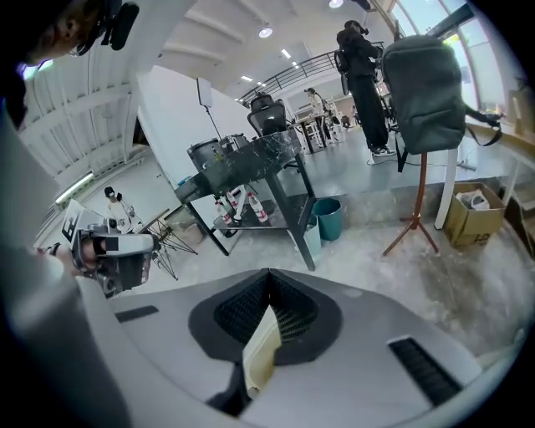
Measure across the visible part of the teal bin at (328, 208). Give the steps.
Physical size ≈ 33.5 cm
Edge pixels: (326, 198), (326, 240)
Size in pixels = 240 - 198 = 42 px
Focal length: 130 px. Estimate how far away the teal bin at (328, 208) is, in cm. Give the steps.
Depth = focal length × physical size / size in pixels = 130 × 33.5 / 42 = 103.7 cm
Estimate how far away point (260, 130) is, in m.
1.605
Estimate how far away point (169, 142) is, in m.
1.281
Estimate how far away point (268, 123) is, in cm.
152.7
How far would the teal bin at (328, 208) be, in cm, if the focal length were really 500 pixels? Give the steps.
Depth = focal length × physical size / size in pixels = 500 × 33.5 / 42 = 398.8 cm
